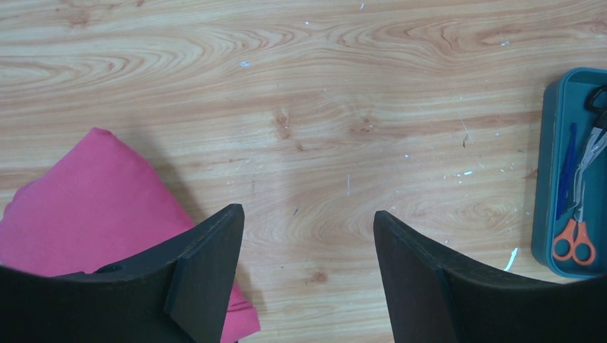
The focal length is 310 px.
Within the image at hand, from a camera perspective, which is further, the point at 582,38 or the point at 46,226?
the point at 582,38

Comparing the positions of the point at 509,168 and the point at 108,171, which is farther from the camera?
the point at 509,168

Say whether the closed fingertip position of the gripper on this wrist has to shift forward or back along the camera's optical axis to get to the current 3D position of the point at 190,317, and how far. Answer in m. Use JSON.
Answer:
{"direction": "back", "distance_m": 0.064}

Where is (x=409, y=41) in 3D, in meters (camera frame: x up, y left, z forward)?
(0.148, -0.111, 0.342)

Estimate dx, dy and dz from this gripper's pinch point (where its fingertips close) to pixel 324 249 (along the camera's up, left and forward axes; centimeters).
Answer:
(-6.2, -1.8, 18.4)

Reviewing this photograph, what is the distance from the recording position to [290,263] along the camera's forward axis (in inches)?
13.10

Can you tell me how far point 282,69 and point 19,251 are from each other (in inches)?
12.09

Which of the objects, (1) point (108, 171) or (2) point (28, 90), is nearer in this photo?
(1) point (108, 171)

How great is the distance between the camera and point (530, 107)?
1.115 feet

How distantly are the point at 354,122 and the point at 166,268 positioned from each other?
0.948ft

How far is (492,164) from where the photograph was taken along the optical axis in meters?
0.338

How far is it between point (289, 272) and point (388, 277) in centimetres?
22.9

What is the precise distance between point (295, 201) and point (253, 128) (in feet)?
0.302

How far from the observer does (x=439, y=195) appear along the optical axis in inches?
13.24

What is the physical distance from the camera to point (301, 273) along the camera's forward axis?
333 millimetres

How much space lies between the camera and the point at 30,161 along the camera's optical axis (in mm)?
334

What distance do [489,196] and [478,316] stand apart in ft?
1.068

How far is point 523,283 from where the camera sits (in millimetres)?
61

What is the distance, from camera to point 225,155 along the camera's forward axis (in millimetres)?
336

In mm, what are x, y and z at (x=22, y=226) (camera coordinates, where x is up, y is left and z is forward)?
(-48, 261, 279)

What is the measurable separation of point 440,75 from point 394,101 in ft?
0.197

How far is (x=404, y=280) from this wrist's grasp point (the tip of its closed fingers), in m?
0.060

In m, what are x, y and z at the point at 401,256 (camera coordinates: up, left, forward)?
(-0.027, -0.031, 0.103)

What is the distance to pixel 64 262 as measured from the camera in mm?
280

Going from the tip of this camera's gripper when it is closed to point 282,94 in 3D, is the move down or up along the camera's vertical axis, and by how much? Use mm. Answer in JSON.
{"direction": "up", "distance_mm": 106}
